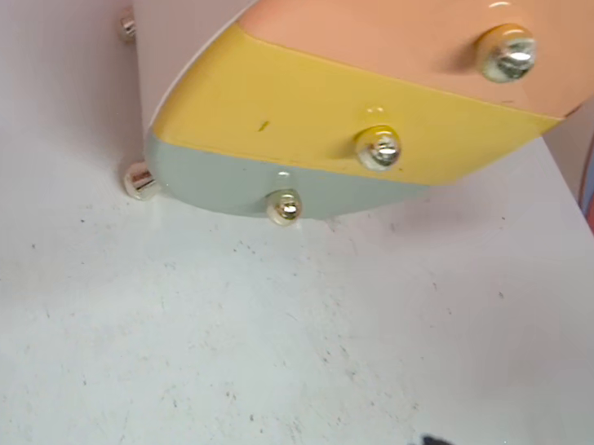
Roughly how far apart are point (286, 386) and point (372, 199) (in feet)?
0.422

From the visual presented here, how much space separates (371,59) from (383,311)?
25.7 cm

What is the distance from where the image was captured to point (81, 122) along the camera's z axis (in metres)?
0.348

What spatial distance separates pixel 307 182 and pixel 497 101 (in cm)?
10.4

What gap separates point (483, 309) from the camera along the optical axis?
0.546 m

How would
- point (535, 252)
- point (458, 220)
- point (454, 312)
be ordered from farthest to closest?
point (535, 252) > point (458, 220) > point (454, 312)

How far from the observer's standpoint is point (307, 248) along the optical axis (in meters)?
0.440

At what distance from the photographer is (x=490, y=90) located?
28.9 centimetres

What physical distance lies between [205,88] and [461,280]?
1.199 feet

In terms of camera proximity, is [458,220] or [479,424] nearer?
[479,424]

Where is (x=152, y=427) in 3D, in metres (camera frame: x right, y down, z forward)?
(-0.084, 0.109, 0.315)

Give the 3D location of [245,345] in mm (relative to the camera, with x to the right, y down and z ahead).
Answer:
(-37, 75, 374)

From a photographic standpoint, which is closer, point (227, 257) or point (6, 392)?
point (6, 392)

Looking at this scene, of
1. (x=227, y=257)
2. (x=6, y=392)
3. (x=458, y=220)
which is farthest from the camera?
(x=458, y=220)

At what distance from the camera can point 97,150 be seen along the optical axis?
349mm

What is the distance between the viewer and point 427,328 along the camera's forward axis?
0.493 m

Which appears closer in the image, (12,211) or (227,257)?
(12,211)

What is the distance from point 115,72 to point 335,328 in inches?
9.41

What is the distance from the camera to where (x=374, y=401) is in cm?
42.9

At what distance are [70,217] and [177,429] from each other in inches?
5.27

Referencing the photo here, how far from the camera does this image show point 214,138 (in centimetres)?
27.3

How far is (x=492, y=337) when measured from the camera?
539mm

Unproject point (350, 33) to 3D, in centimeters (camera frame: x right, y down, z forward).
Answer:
(1.9, -7.2, 22.7)
